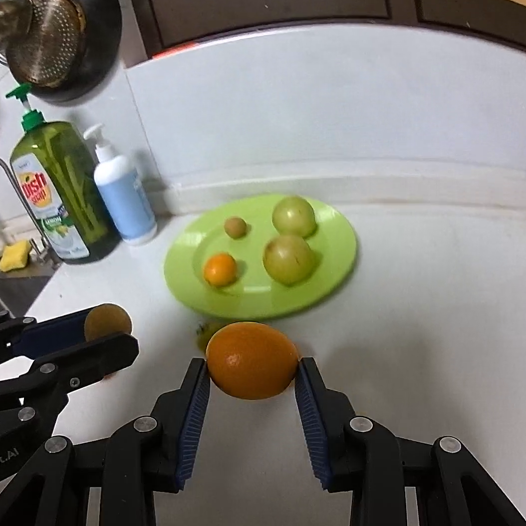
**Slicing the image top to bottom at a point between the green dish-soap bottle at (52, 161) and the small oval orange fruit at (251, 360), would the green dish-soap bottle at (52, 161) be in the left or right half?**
left

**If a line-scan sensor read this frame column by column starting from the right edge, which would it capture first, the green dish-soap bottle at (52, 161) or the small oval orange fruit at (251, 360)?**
the small oval orange fruit

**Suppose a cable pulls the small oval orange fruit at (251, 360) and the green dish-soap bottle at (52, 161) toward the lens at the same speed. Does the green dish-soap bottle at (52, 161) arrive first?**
no

